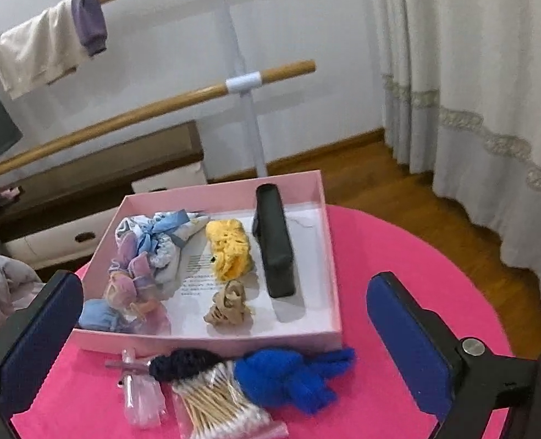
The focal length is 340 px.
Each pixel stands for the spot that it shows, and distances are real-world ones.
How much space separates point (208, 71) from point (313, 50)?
1.762 ft

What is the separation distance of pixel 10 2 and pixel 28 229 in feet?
3.473

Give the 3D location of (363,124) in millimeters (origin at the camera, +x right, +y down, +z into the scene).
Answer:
(550, -536, 1875)

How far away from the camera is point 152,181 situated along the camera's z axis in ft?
4.265

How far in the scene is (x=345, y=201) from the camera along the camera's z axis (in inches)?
62.94

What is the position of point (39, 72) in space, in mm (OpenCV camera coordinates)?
(-809, -507, 917)

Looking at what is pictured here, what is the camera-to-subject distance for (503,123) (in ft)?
3.003

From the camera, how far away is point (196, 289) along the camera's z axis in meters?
0.387

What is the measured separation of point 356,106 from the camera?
1.791m

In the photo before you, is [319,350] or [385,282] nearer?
[385,282]

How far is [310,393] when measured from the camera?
0.247 metres

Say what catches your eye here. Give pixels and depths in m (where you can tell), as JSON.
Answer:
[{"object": "small clear bottle", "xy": [141, 395]}, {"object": "pink bench", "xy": [418, 263], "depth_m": 0.363}, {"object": "black case", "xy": [274, 246], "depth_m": 0.346}, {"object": "pink box", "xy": [210, 343], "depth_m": 0.287}, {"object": "pale blue pouch", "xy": [99, 315], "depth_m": 0.326}, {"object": "yellow crochet toy", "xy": [229, 249], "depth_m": 0.362}]

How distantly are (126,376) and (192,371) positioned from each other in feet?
0.219

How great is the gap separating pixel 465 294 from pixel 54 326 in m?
0.361

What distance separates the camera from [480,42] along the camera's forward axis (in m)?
0.899

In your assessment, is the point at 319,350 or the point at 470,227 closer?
the point at 319,350

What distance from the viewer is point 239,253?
14.08 inches

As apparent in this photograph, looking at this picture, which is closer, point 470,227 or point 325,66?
point 470,227
